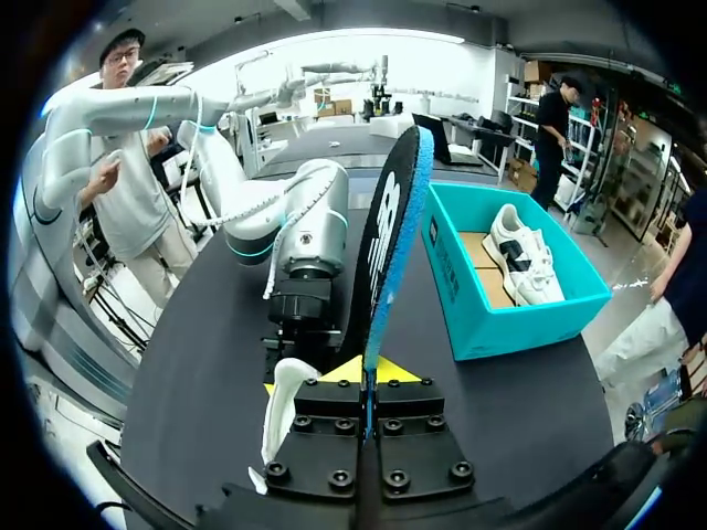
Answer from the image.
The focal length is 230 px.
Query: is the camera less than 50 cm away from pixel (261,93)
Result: no
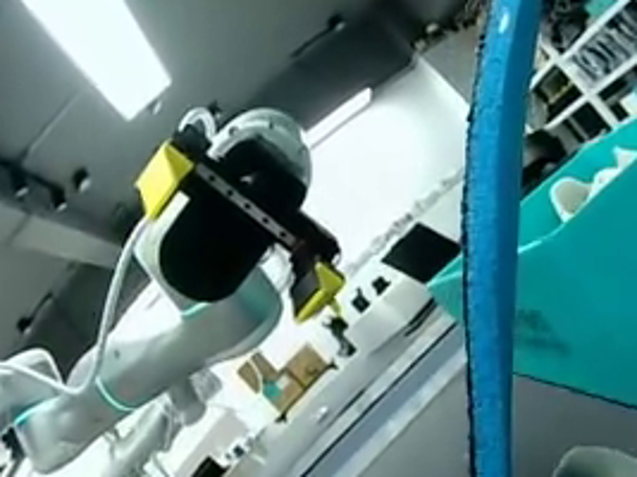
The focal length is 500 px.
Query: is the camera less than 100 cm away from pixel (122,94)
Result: no
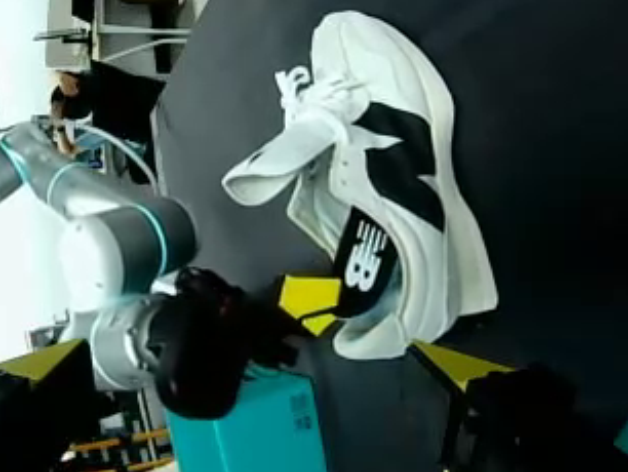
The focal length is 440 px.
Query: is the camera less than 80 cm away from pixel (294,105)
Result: yes
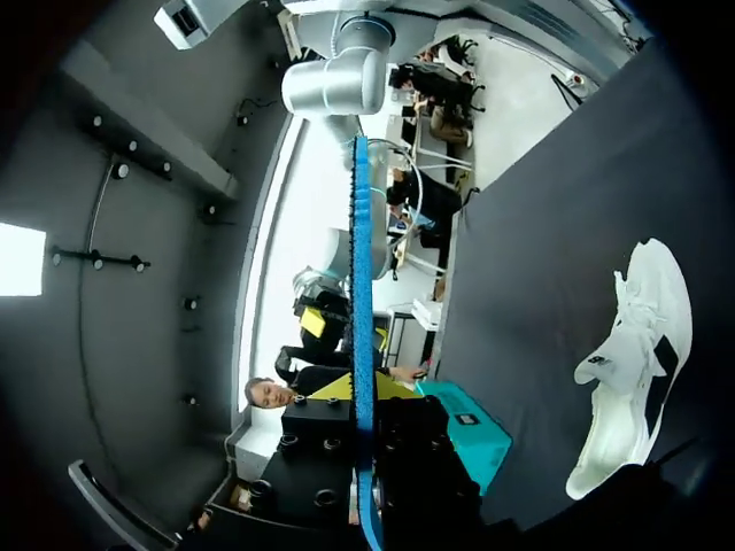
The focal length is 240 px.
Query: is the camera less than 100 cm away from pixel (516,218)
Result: yes
